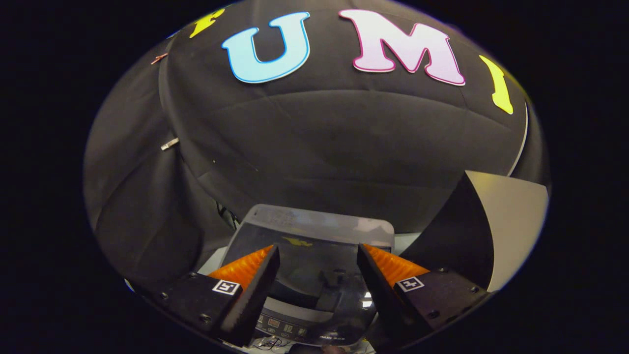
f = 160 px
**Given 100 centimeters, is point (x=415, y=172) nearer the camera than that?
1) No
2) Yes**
2

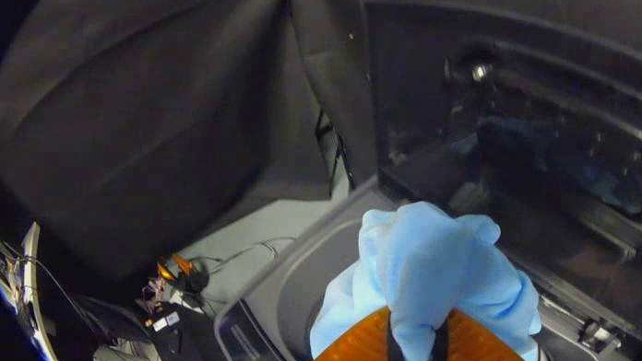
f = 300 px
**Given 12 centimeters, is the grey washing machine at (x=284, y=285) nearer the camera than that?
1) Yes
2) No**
2

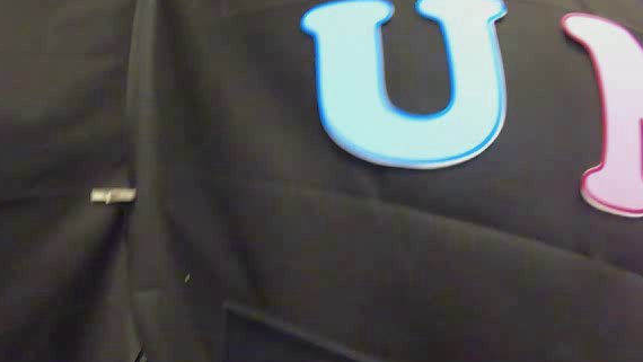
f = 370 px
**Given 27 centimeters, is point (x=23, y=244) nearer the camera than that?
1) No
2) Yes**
1

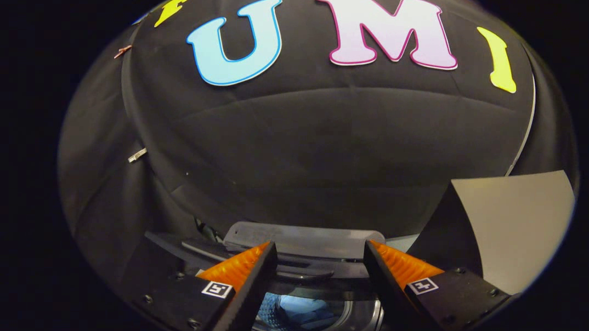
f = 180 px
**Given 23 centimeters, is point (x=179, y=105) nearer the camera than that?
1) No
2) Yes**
1

